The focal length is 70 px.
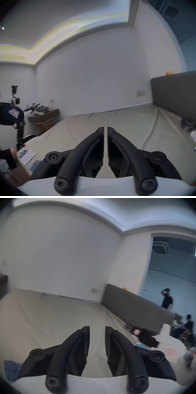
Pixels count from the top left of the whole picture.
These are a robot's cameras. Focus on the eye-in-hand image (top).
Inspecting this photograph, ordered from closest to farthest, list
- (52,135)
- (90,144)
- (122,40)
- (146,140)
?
(90,144), (146,140), (52,135), (122,40)

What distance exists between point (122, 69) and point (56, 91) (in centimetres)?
167.1

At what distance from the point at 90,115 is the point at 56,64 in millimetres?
1578

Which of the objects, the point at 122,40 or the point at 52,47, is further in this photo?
the point at 52,47

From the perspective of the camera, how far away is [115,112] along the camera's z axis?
132.8 centimetres

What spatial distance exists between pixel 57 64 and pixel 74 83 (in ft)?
2.612

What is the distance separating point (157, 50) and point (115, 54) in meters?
0.841

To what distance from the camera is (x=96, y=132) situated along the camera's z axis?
0.297 ft

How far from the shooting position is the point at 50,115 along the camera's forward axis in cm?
150.3

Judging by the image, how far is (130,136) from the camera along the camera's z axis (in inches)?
23.11

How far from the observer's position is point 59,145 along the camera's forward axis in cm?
64.5

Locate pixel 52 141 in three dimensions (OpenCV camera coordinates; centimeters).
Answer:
(-60.2, 55.0, 70.4)

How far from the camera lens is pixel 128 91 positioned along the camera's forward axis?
4.405ft

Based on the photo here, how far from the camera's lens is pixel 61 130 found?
101.0 cm

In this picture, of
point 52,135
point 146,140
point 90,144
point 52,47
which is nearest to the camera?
point 90,144

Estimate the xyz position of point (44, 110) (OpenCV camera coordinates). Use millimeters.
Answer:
(-1401, 312, 1576)

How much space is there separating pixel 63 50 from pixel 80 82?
1053 mm

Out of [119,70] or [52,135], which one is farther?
[119,70]

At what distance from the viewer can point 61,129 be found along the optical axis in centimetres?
106.4

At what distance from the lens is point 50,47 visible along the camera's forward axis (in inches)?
57.82

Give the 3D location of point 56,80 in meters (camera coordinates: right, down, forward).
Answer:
(-1.095, -0.435, 1.683)

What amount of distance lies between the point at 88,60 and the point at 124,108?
1.265 m
